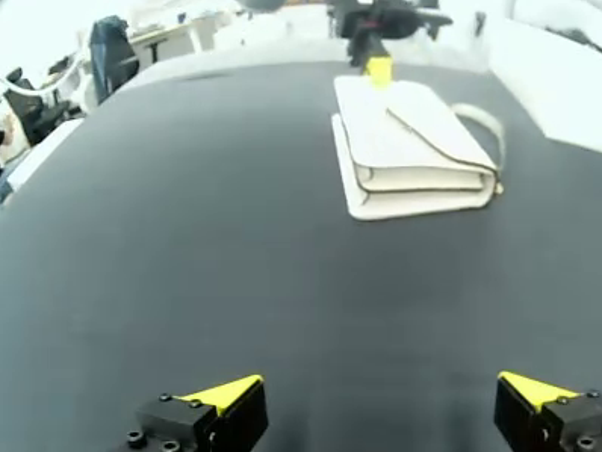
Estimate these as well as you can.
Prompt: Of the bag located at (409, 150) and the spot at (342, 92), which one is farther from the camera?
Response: The spot at (342, 92)

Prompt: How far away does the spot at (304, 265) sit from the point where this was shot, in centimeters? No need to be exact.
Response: 25 centimeters

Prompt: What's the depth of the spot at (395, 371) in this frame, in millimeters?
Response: 184 millimeters

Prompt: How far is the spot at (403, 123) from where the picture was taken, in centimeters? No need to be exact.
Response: 28 centimeters

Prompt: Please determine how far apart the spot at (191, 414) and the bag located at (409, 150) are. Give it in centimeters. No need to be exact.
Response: 24 centimeters

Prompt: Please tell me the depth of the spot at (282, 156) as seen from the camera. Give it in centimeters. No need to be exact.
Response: 37 centimeters

